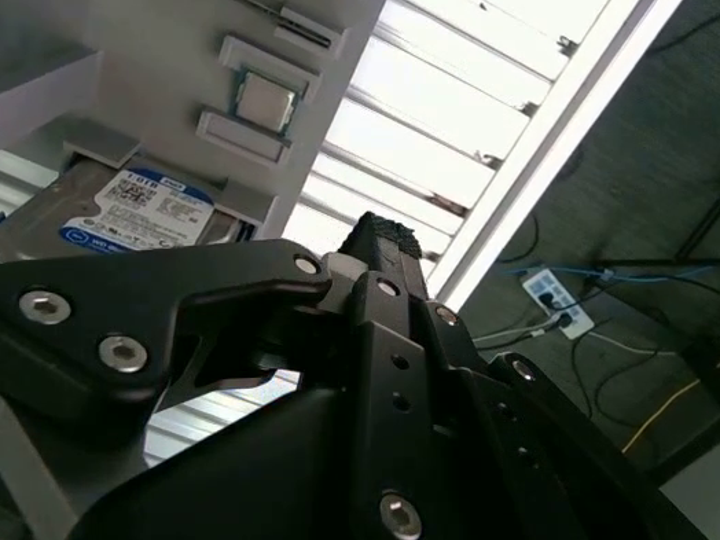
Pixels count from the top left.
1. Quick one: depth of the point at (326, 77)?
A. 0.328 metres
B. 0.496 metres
A
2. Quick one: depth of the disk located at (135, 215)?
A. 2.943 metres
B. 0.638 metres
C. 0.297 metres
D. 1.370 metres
C
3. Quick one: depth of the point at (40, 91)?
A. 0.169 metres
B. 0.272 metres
B
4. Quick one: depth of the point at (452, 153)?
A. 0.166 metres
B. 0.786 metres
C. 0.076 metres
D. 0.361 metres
D
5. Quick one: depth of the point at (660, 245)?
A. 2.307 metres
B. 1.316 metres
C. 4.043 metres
B
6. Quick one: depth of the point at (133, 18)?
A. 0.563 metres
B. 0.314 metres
B
